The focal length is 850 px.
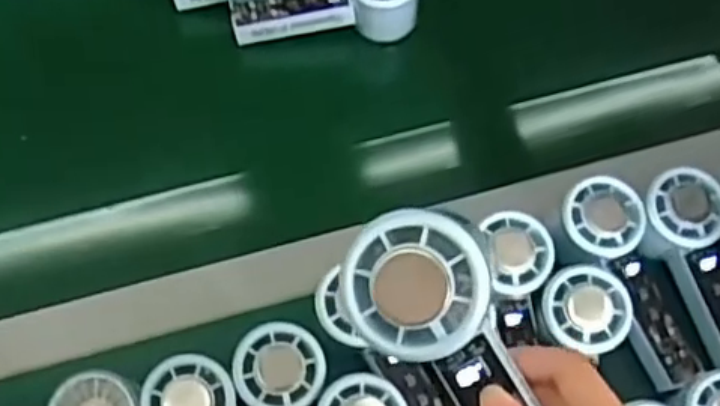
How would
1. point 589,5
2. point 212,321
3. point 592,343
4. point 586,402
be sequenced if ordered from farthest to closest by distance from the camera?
point 589,5 > point 212,321 > point 592,343 > point 586,402

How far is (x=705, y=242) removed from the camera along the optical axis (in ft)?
1.930

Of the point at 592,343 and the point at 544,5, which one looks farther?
the point at 544,5

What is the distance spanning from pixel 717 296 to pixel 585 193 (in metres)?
0.114

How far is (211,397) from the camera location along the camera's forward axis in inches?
20.52

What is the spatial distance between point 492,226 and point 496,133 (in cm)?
36.1

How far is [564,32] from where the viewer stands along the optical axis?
34.53 inches

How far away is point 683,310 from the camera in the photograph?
614mm

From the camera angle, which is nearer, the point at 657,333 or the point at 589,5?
the point at 657,333

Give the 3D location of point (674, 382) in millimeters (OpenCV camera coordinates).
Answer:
(210, 120, 576)

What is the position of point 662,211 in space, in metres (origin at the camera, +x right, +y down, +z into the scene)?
(0.206, 0.006, 0.591)

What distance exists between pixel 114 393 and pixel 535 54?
0.570 meters

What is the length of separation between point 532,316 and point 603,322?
4.5 centimetres

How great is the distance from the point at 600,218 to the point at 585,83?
0.345 m

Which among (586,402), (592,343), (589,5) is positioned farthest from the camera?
(589,5)

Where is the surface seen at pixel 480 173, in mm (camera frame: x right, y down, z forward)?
(130, -32, 928)

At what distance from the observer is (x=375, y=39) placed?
697 millimetres

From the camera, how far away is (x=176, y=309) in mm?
614

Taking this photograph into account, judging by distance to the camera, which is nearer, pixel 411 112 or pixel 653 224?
pixel 653 224

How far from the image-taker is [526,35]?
891 millimetres

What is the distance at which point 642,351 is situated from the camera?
23.24 inches

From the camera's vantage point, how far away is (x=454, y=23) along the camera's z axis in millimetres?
887

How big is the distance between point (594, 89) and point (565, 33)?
0.066 meters
